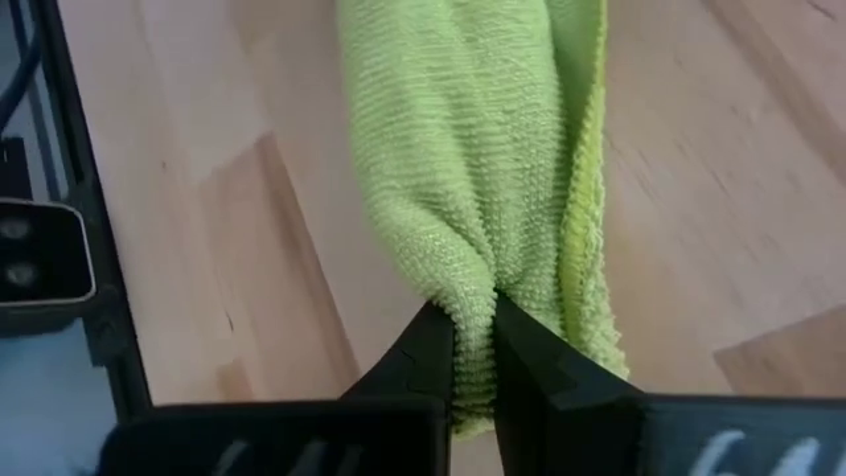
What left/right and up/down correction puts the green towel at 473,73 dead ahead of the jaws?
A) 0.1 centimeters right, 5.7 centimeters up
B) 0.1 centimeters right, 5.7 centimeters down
A) 0.1 centimeters right, 5.7 centimeters up
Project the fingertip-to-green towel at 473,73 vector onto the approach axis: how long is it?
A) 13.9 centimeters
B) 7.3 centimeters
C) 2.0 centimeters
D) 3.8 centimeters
C) 2.0 centimeters
